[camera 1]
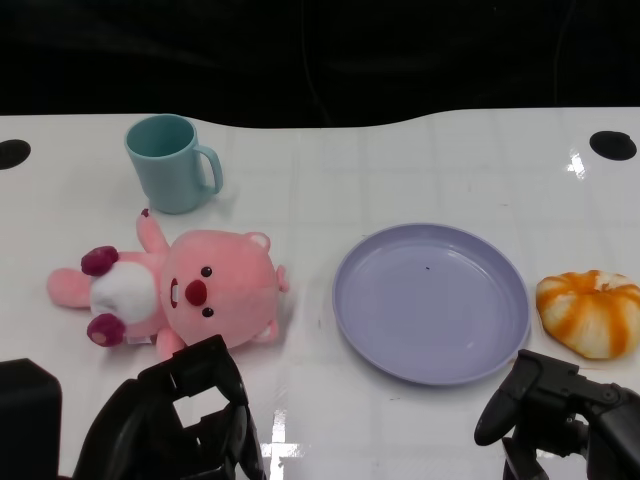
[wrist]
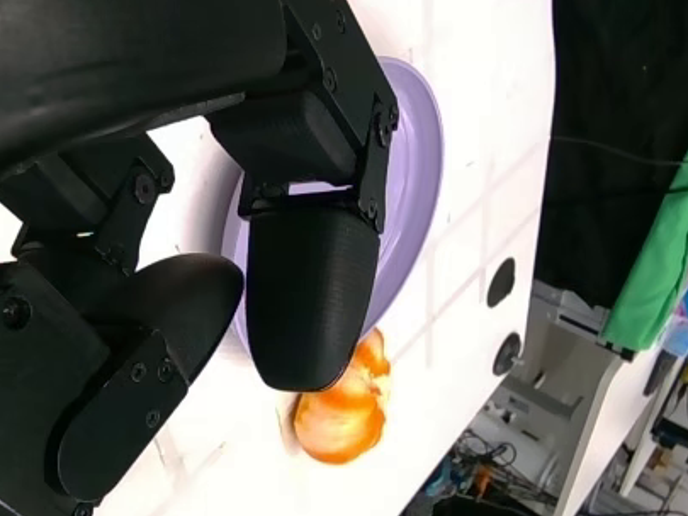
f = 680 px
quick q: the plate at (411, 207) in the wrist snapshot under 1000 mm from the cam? Yes.
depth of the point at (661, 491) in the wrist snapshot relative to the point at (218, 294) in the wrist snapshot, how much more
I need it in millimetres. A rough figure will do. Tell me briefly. About 4132 mm further away.
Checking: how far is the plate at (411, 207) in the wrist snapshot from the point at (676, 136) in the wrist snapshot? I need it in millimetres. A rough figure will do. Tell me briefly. I'd say 571 mm.
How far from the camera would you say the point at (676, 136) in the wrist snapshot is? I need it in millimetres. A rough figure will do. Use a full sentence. The point at (676, 136) in the wrist snapshot sits about 895 mm away.
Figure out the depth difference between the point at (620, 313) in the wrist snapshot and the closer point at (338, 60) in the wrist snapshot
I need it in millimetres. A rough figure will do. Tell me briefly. My estimate is 951 mm.
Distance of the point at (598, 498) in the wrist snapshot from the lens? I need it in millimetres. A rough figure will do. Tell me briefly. Maybe 2664 mm.
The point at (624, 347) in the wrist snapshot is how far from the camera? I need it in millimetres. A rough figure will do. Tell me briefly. 1111 mm or so.
